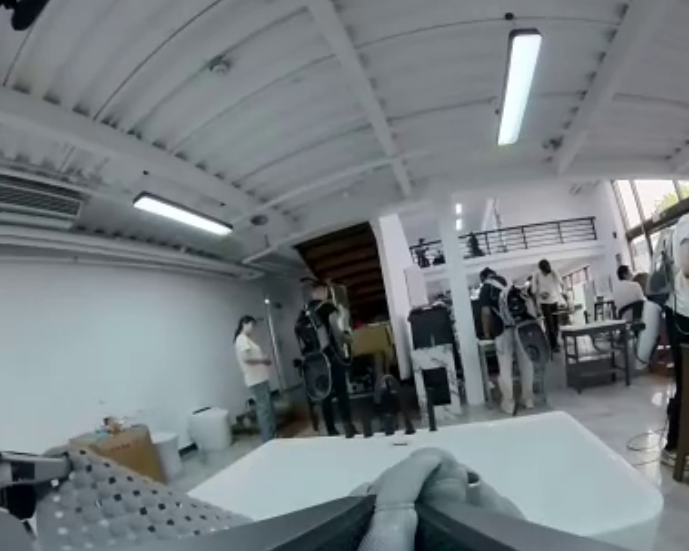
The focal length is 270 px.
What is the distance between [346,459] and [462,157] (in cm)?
312.7

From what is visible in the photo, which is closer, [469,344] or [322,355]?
[322,355]

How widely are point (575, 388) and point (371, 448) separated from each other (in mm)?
2766

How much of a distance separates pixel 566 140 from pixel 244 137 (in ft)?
9.896

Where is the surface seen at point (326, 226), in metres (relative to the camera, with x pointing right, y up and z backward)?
(-0.239, 0.638, -3.711)

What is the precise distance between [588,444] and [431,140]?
9.134 feet

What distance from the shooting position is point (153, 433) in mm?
2550

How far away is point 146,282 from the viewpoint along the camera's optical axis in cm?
322.1

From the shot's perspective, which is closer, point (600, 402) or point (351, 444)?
point (351, 444)

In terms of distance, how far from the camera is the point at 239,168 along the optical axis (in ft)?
8.655

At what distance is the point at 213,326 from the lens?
396.0 cm

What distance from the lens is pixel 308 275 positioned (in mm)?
5308

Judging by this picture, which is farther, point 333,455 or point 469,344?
point 469,344

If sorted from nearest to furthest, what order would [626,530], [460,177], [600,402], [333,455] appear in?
[626,530] < [333,455] < [600,402] < [460,177]

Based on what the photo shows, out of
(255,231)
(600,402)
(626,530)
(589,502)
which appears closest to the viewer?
(626,530)

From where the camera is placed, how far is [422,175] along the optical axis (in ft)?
10.614

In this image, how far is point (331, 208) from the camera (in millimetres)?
3678

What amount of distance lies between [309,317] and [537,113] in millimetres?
2831

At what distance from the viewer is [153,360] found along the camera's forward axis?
116.97 inches

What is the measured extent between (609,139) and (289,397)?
5.566 metres

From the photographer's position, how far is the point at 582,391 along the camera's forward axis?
2041mm

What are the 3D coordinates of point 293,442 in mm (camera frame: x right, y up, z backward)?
(-278, -794, -1185)

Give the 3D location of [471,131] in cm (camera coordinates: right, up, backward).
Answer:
(114.5, 144.7, -247.7)
